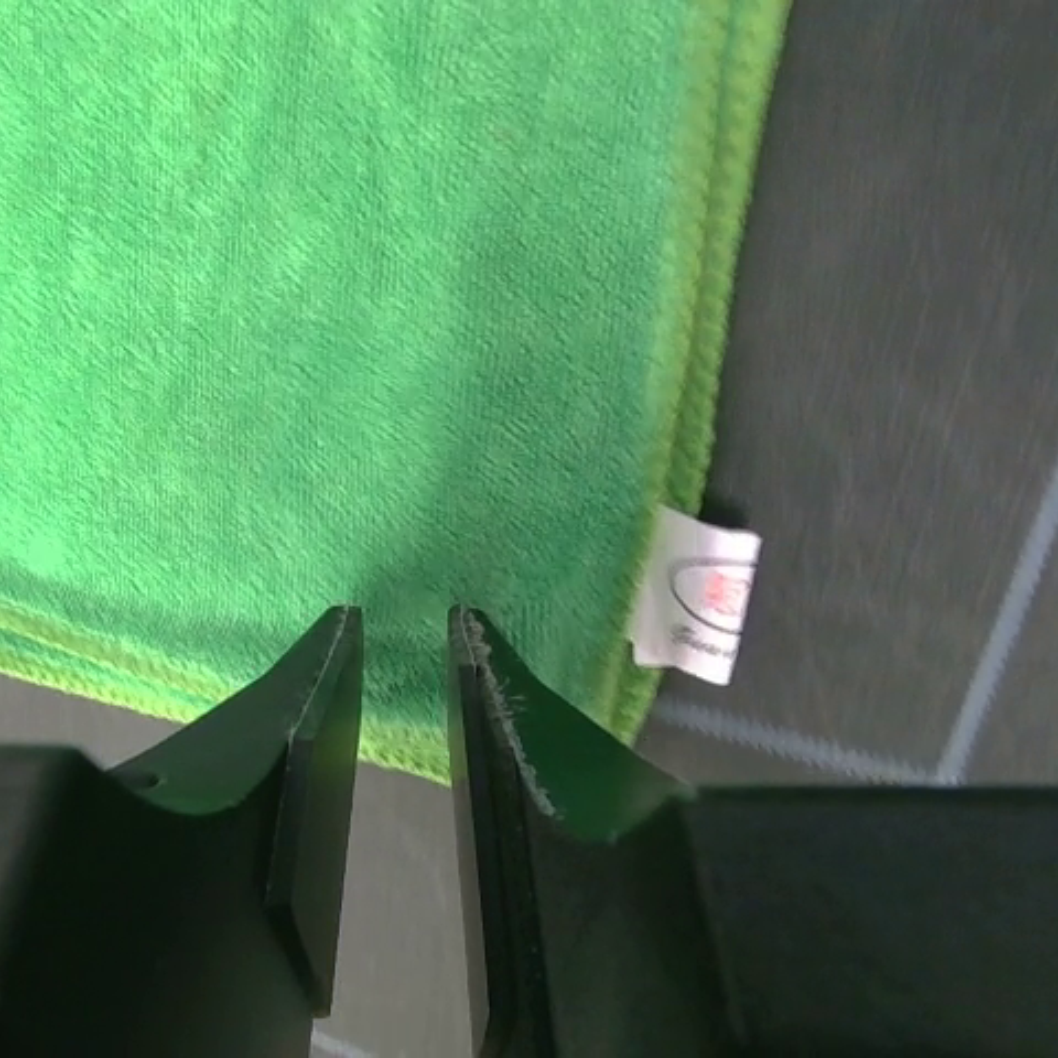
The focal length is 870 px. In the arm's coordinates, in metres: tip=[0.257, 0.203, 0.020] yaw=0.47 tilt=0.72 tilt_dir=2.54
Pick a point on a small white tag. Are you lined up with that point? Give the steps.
Small white tag: at (691, 607)
Going straight down, the gripper lands at: (408, 626)
Gap right in the picture ≈ 0.046 m
Gap up in the picture ≈ 0.009 m
Picture right, in the arm's axes = (cos(yaw), sin(yaw)) = (cos(0.47), sin(0.47)) = (0.892, 0.453)
Picture up, in the arm's axes = (-sin(yaw), cos(yaw)) = (-0.453, 0.892)
Move = gap right × picture right + gap up × picture up = 0.046 × (0.892, 0.453) + 0.009 × (-0.453, 0.892) = (0.037, 0.029) m
Goal = tip + move = (0.257, 0.203) + (0.037, 0.029) = (0.294, 0.232) m
Distance to move = √(0.037² + 0.029²) = 0.047 m
Lined up (within 0.02 m)? 0.047 ≥ 0.02, so no
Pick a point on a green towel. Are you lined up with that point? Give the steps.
Green towel: at (153, 331)
Going straight down, the gripper lands at: (408, 626)
Gap right in the picture ≈ -0.050 m
Gap up in the picture ≈ 0.050 m
Picture right, in the arm's axes = (cos(yaw), sin(yaw)) = (cos(0.47), sin(0.47)) = (0.892, 0.453)
Picture up, in the arm's axes = (-sin(yaw), cos(yaw)) = (-0.453, 0.892)
Move = gap right × picture right + gap up × picture up = -0.050 × (0.892, 0.453) + 0.050 × (-0.453, 0.892) = (-0.067, 0.022) m
Goal = tip + move = (0.257, 0.203) + (-0.067, 0.022) = (0.190, 0.225) m
Distance to move = √((-0.067)² + 0.022²) = 0.071 m
Lined up (within 0.02 m)? 0.071 ≥ 0.02, so no
